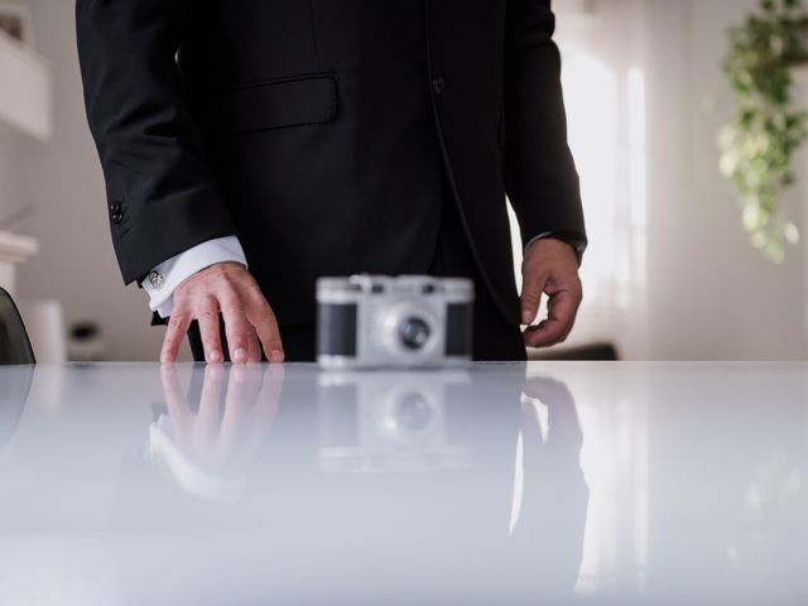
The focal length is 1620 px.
distance camera to the vintage film camera @ <394, 321> ... 1.3 meters
the white dress shirt cuff @ <187, 269> observed depth ... 1.6 meters
the suit jacket pocket flap @ <278, 104> depth estimate ... 1.8 meters
